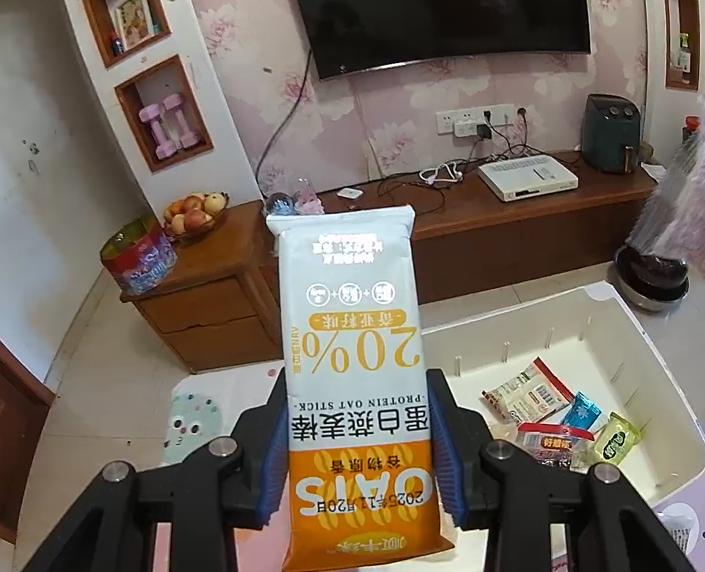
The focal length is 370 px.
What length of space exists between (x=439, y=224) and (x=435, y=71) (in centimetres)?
58.8

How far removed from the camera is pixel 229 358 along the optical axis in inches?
51.62

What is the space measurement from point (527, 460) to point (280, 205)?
123.6 cm

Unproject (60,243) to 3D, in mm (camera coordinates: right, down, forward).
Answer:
(-1828, -267, 1748)

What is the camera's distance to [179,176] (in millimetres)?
1241

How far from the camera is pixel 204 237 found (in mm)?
1198

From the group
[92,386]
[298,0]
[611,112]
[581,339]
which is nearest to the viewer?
[581,339]

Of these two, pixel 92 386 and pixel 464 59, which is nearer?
pixel 464 59

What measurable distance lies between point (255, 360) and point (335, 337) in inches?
51.32

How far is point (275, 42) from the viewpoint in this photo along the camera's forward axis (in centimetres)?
105.0

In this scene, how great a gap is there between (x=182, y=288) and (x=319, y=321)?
1.102m

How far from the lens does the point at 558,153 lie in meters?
1.338

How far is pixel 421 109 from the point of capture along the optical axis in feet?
4.117

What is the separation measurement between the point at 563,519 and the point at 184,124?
4.777 ft

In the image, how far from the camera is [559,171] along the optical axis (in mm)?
1159

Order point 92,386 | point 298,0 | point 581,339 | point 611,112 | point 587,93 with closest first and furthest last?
point 581,339
point 298,0
point 611,112
point 587,93
point 92,386

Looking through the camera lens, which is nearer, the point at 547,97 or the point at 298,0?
the point at 298,0

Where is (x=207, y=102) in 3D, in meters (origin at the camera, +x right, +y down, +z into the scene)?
(-0.499, -0.634, 1.079)

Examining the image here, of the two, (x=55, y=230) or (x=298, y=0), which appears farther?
(x=55, y=230)

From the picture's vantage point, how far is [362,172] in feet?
4.656

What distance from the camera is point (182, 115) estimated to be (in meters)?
1.143

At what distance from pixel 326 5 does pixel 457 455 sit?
1.286 m

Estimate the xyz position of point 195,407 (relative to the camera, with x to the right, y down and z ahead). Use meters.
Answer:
(-0.219, 0.169, 0.460)
